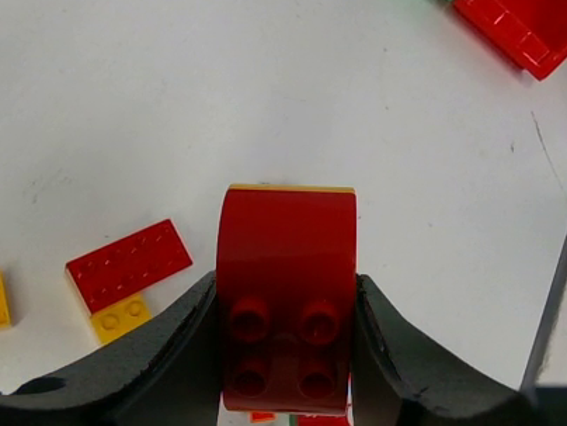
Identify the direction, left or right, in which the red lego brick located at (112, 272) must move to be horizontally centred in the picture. right
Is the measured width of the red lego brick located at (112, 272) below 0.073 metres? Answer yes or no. yes
